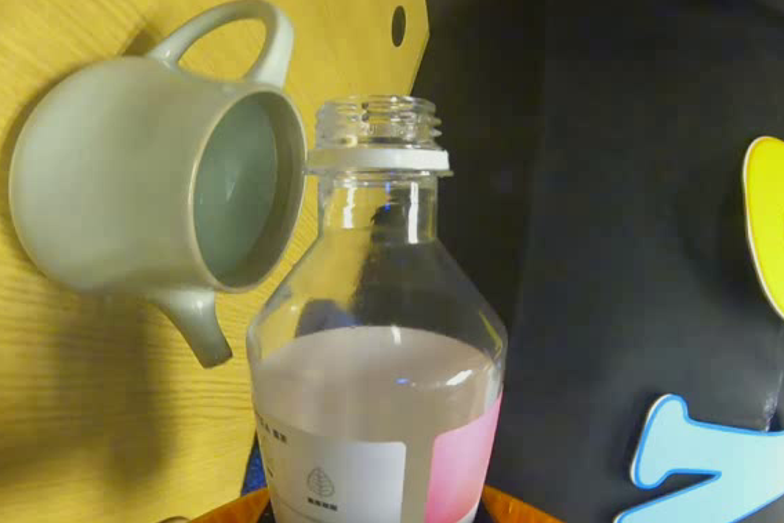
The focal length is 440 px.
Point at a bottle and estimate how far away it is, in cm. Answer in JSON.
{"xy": [377, 338], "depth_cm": 7.9}
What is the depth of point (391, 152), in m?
0.081
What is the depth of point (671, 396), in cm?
36.5
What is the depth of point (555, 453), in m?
0.379
